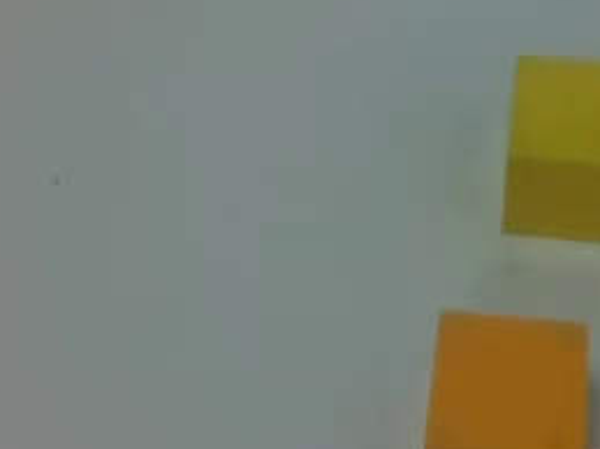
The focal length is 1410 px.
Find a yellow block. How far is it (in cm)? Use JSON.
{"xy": [575, 146], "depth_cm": 41.3}
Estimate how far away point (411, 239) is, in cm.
44.2
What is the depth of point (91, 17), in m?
0.503
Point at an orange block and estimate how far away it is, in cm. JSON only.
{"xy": [506, 415], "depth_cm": 36.2}
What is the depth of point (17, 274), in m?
0.434
